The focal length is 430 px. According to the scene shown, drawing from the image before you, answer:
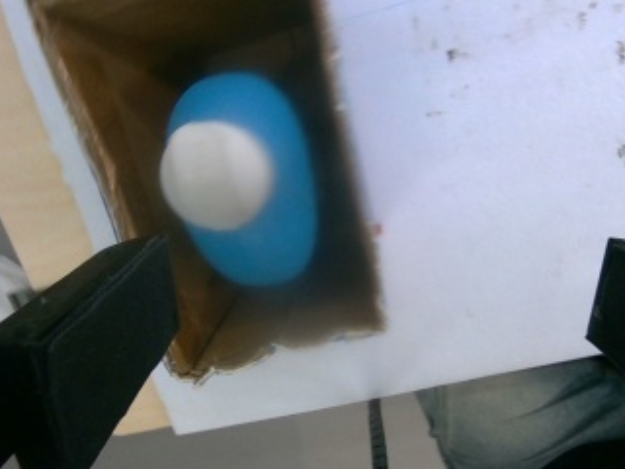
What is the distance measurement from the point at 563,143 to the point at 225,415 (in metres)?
0.351

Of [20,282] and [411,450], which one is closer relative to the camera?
[411,450]

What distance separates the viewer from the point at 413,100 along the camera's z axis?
0.298m

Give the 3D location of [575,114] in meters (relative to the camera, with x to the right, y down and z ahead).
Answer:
(0.187, -0.086, 0.289)

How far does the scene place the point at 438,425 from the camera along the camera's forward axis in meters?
0.503

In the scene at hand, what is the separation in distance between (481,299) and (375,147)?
0.481 feet

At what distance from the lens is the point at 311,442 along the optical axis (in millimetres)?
1149

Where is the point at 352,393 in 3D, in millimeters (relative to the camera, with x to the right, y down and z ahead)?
(35, 136, 360)

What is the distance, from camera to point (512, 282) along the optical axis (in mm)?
323

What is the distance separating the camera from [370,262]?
33.0 cm

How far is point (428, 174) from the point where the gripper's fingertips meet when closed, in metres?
0.214

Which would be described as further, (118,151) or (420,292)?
(420,292)

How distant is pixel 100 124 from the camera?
169mm

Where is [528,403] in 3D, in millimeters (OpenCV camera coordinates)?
(248, 194, 469)

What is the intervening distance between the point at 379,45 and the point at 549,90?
124 millimetres

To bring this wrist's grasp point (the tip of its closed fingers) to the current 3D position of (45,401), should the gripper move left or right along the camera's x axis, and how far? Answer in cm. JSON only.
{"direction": "left", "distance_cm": 5.3}

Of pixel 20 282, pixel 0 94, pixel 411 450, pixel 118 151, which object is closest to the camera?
pixel 118 151

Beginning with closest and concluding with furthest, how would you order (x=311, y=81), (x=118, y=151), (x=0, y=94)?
(x=118, y=151) < (x=311, y=81) < (x=0, y=94)

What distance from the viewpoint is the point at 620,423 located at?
0.459 meters

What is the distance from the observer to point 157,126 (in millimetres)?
217

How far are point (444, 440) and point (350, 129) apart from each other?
0.412 m

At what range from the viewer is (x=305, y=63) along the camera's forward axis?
29.8 centimetres

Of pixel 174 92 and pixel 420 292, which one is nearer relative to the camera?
pixel 174 92

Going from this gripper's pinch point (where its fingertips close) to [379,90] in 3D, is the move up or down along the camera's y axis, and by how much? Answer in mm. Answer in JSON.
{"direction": "up", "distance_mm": 109}

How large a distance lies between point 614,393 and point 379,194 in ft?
1.331

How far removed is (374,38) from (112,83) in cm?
18.0

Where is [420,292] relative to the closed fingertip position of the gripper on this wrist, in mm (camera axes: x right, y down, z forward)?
(69, 38, 219)
